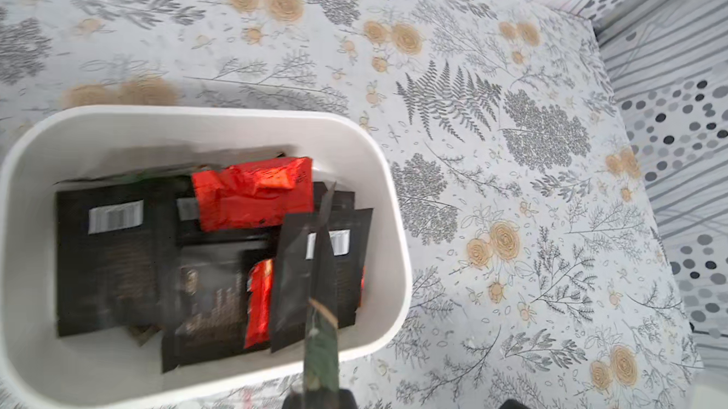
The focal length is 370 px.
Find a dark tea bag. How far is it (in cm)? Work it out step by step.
Location: (114, 221)
Opposite edges: (114, 186), (117, 326)
Apparent size = √((117 - 114)² + (326 - 186)²) = 140 px
True size ≈ 8.5 cm
Depth = focal length × true size / apparent size = 370 × 8.5 / 140 = 22.5 cm
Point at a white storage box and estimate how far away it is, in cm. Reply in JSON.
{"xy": [85, 376], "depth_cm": 22.1}
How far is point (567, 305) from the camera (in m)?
0.39
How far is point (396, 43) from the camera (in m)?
0.42
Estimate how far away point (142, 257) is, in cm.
23.5
